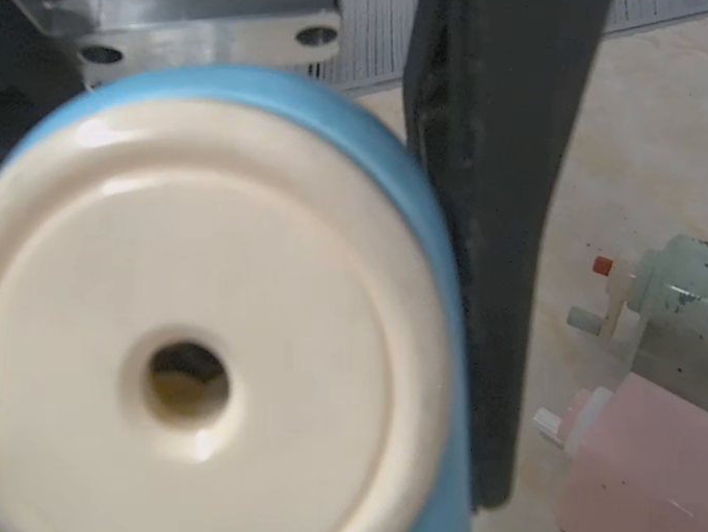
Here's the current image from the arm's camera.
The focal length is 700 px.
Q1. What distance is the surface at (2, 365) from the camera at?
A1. 0.063 meters

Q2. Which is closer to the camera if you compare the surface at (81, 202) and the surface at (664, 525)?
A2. The surface at (81, 202)

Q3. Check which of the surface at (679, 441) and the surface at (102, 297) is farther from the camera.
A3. The surface at (679, 441)

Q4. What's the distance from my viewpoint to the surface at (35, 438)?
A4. 0.064 meters

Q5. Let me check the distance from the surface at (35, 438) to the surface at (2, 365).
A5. 0.007 meters

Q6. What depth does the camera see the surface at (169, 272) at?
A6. 0.062 meters

